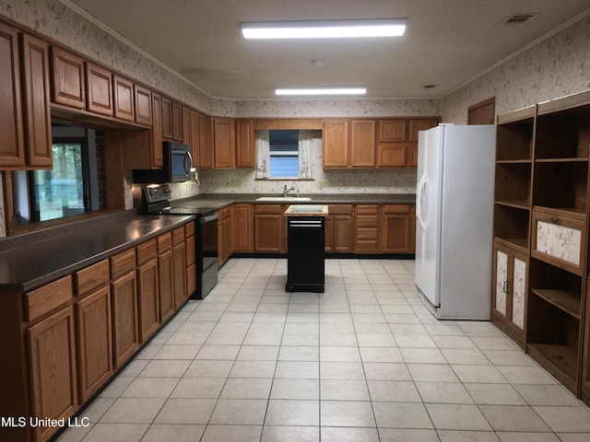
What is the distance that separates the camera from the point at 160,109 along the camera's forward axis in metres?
4.54

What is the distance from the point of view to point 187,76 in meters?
5.39

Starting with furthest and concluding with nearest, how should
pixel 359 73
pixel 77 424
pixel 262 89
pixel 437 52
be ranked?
pixel 262 89, pixel 359 73, pixel 437 52, pixel 77 424

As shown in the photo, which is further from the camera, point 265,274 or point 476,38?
point 265,274

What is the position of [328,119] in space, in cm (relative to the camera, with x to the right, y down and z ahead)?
(55, -167, 698)

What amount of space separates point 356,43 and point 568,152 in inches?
78.9

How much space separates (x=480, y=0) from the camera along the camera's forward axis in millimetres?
2924

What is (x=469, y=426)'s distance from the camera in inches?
90.6

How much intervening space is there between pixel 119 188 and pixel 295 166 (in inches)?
145

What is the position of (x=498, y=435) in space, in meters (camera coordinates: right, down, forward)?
(1.06, 1.12, 2.23)

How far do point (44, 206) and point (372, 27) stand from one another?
9.59ft

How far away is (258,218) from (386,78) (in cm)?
280

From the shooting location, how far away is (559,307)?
2.83 meters

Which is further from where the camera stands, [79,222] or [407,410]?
[79,222]

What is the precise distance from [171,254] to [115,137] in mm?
1354

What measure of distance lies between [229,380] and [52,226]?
5.41 ft

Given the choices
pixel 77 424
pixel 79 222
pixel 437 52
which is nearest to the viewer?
pixel 77 424

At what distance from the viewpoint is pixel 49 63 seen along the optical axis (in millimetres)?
2670

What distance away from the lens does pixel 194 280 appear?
457 centimetres

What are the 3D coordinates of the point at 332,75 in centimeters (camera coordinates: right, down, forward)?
(46, -182, 531)

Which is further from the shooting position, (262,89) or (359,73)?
(262,89)

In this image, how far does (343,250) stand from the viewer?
22.2ft

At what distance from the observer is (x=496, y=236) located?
384cm
